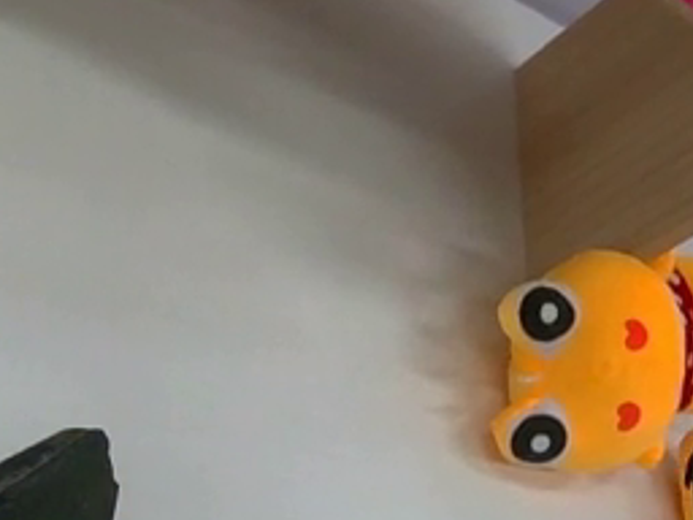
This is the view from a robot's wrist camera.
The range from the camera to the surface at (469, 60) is 70.1 centimetres.
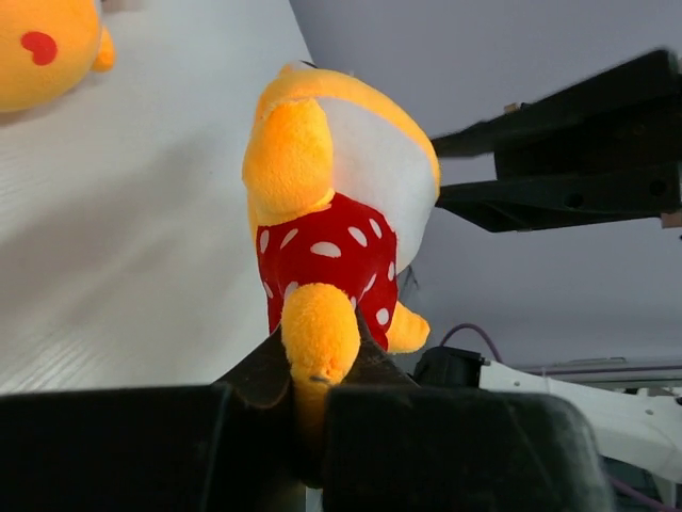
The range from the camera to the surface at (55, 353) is 23.1 centimetres.
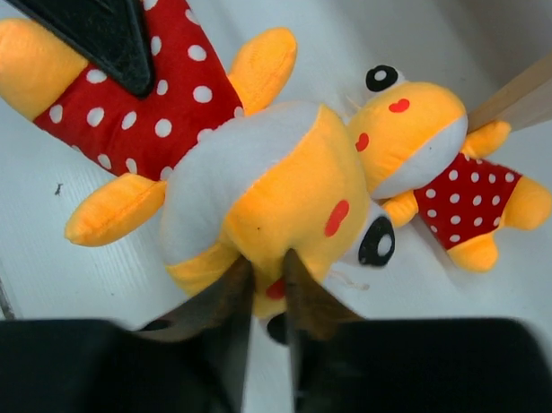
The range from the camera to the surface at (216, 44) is 38.1 centimetres.
